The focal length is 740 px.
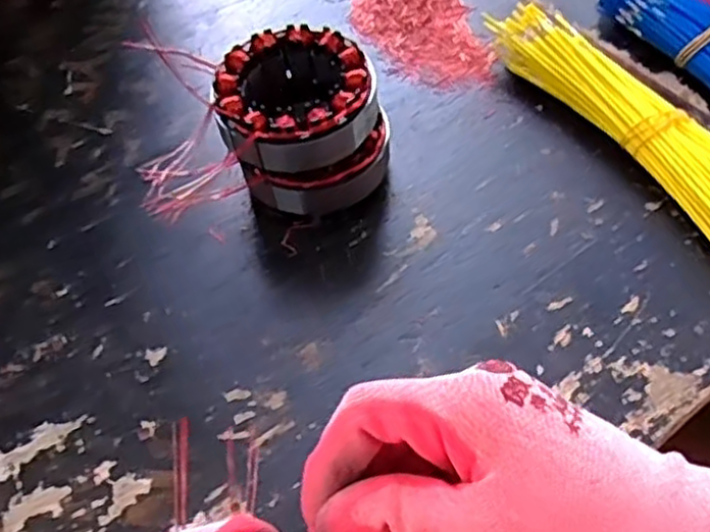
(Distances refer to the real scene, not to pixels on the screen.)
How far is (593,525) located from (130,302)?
0.911ft

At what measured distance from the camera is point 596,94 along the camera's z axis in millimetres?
442

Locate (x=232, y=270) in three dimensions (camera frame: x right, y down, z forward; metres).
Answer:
(-0.069, 0.003, 0.417)

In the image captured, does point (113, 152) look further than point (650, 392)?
Yes

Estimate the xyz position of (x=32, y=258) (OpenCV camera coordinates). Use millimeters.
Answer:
(-188, -4, 431)

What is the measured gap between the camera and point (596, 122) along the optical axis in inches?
17.49

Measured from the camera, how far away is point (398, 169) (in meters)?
0.45

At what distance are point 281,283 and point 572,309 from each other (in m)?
0.16

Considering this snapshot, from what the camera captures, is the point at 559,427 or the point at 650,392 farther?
the point at 650,392

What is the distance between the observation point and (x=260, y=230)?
1.418ft

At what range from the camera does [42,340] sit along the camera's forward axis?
0.40 m

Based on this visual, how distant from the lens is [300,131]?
37.5 cm

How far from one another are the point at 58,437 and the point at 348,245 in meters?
0.18

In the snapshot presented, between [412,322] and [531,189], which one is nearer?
[412,322]

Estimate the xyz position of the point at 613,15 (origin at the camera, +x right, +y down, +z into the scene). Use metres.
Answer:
(0.176, -0.170, 0.503)

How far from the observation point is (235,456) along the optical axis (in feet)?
1.16

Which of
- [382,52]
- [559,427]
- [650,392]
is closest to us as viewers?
[559,427]

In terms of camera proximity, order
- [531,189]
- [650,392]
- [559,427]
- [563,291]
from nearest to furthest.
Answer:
[559,427] → [650,392] → [563,291] → [531,189]

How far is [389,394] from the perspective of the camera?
0.814ft

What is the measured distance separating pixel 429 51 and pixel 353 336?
8.89 inches

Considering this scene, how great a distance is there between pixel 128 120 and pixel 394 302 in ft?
0.74

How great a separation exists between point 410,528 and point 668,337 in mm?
197

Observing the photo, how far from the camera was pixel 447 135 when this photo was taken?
467 mm
